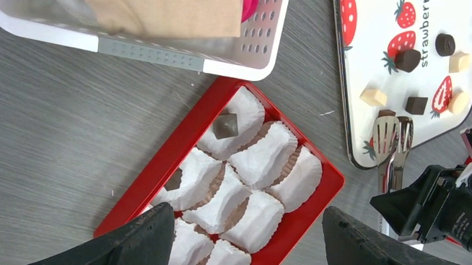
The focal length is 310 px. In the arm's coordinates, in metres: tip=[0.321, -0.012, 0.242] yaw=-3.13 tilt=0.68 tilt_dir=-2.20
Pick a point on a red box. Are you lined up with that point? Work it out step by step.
Red box: at (291, 237)
Going straight down, the gripper lands at: (161, 124)
Gap right in the image ≈ 0.147 m
Gap up in the image ≈ -0.158 m
Image right, in the arm's axes = (cos(yaw), sin(yaw)) = (cos(-3.13), sin(-3.13)) = (-1.000, -0.012)
Image up, in the arm's axes = (-sin(yaw), cos(yaw)) = (0.012, -1.000)
Move = gap right * image right + gap up * image up = 0.147 * (-1.000, -0.012) + (-0.158) * (0.012, -1.000) = (-0.149, 0.156) m
Goal = tip + move = (0.321, -0.012) + (-0.149, 0.156) = (0.172, 0.144) m
Distance to move = sqrt((-0.149)^2 + 0.156^2) = 0.216 m
Lined up (within 0.02 m)? 0.216 >= 0.02, so no
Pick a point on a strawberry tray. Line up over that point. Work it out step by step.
Strawberry tray: at (372, 53)
Going straight down, the gripper lands at: (161, 124)
Gap right in the image ≈ 0.288 m
Gap up in the image ≈ 0.073 m
Image right, in the arm's axes = (cos(yaw), sin(yaw)) = (cos(-3.13), sin(-3.13)) = (-1.000, -0.012)
Image up, in the arm's axes = (-sin(yaw), cos(yaw)) = (0.012, -1.000)
Move = gap right * image right + gap up * image up = 0.288 * (-1.000, -0.012) + 0.073 * (0.012, -1.000) = (-0.287, -0.076) m
Goal = tip + move = (0.321, -0.012) + (-0.287, -0.076) = (0.034, -0.088) m
Distance to move = sqrt((-0.287)^2 + (-0.076)^2) = 0.297 m
Lined up to begin with (within 0.02 m)? 0.297 >= 0.02, so no
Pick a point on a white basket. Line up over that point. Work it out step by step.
White basket: at (264, 39)
Going straight down, the gripper lands at: (161, 124)
Gap right in the image ≈ 0.089 m
Gap up in the image ≈ 0.084 m
Image right, in the arm's axes = (cos(yaw), sin(yaw)) = (cos(-3.13), sin(-3.13)) = (-1.000, -0.012)
Image up, in the arm's axes = (-sin(yaw), cos(yaw)) = (0.012, -1.000)
Move = gap right * image right + gap up * image up = 0.089 * (-1.000, -0.012) + 0.084 * (0.012, -1.000) = (-0.088, -0.085) m
Goal = tip + move = (0.321, -0.012) + (-0.088, -0.085) = (0.233, -0.097) m
Distance to move = sqrt((-0.088)^2 + (-0.085)^2) = 0.122 m
Lined up to begin with (within 0.02 m)? 0.122 >= 0.02, so no
